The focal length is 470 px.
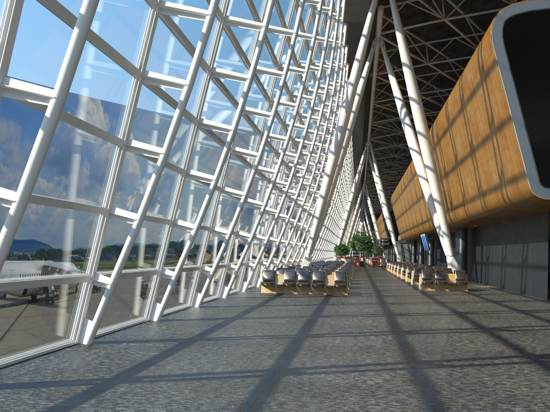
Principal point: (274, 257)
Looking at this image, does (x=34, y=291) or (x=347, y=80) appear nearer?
(x=34, y=291)

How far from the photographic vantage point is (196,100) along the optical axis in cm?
998

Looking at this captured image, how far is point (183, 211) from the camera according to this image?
1091cm

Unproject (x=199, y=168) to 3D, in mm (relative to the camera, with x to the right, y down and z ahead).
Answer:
(-1781, -2094, 11175)

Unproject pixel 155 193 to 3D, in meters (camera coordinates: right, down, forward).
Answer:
(-2.34, -1.24, 9.28)

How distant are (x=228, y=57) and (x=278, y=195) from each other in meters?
10.0

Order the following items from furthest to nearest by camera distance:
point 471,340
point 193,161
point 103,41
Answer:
1. point 193,161
2. point 471,340
3. point 103,41

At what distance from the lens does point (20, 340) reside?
255 inches

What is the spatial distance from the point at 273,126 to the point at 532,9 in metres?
8.43

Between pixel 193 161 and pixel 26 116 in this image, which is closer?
pixel 26 116

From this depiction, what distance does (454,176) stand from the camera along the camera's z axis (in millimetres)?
20962

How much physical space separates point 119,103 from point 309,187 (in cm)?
1654

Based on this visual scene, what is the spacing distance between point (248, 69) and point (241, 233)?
5.17 metres

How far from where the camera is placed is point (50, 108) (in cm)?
477

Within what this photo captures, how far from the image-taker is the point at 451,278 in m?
20.0

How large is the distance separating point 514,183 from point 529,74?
642cm

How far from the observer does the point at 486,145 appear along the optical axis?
1559 cm

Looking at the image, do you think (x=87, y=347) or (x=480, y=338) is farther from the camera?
(x=480, y=338)

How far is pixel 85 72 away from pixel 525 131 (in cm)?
1154

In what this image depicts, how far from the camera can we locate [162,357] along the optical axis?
6797 millimetres

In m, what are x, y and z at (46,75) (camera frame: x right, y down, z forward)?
(-2.72, -2.17, 5.64)

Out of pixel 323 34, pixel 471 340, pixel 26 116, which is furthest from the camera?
pixel 323 34

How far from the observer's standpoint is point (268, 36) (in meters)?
13.6
